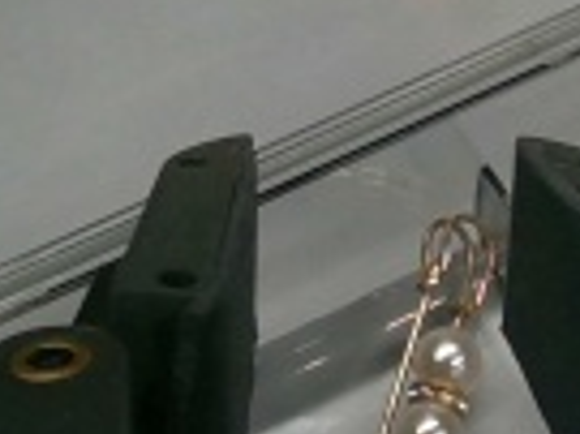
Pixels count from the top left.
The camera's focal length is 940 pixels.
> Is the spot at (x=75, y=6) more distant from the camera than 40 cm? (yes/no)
no
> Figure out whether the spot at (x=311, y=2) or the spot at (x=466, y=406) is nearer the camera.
Going with the spot at (x=466, y=406).
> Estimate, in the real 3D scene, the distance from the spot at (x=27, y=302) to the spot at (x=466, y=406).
Straight line: 7.3 cm.
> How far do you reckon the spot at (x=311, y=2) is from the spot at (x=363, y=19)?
approx 1.4 cm
